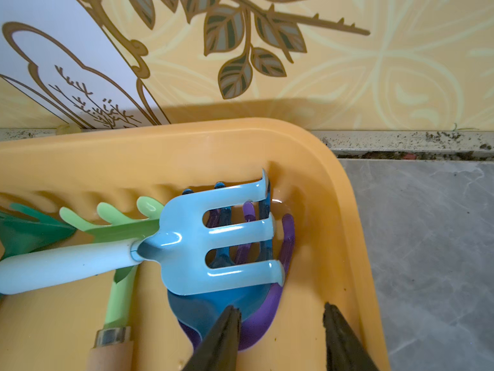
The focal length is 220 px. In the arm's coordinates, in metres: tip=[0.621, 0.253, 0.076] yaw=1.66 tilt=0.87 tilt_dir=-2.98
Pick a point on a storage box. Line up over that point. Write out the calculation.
Storage box: at (195, 133)
Going straight down, the gripper lands at: (283, 308)
Error right in the image ≈ -0.045 m
Error up in the image ≈ 0.086 m
Image right, in the arm's axes = (cos(yaw), sin(yaw)) = (cos(1.66), sin(1.66)) = (-0.089, 0.996)
Image up, in the arm's axes = (-sin(yaw), cos(yaw)) = (-0.996, -0.089)
Move = error right × image right + error up × image up = -0.045 × (-0.089, 0.996) + 0.086 × (-0.996, -0.089) = (-0.082, -0.052) m
New position = tip + move = (0.621, 0.253) + (-0.082, -0.052) = (0.539, 0.201) m
Length of the move = √((-0.082)² + (-0.052)²) = 0.097 m
Lined up already (within 0.02 m)? 0.097 ≥ 0.02, so no
